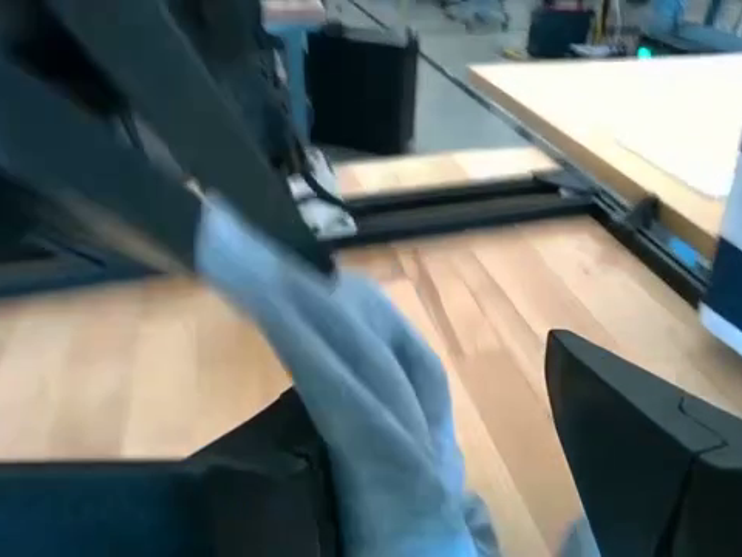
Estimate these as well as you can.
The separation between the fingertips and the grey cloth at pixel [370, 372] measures 3.3 cm.
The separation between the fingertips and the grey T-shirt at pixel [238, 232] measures 5.8 cm.
